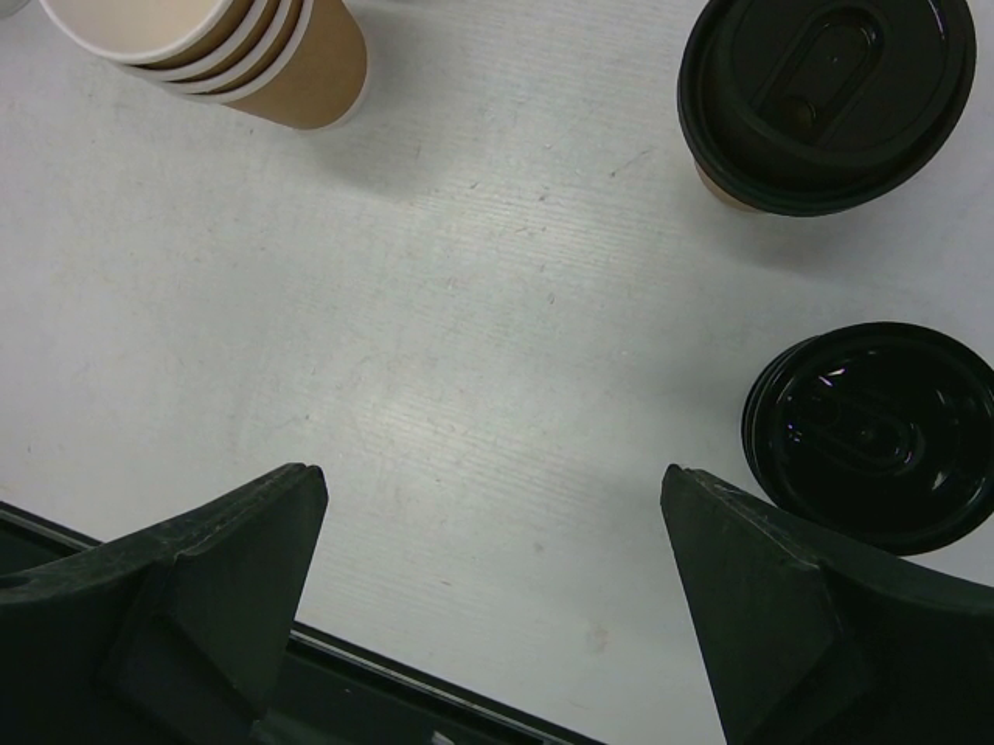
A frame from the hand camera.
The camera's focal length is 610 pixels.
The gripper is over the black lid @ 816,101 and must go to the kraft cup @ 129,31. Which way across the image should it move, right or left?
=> left
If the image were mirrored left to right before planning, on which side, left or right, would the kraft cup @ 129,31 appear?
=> right
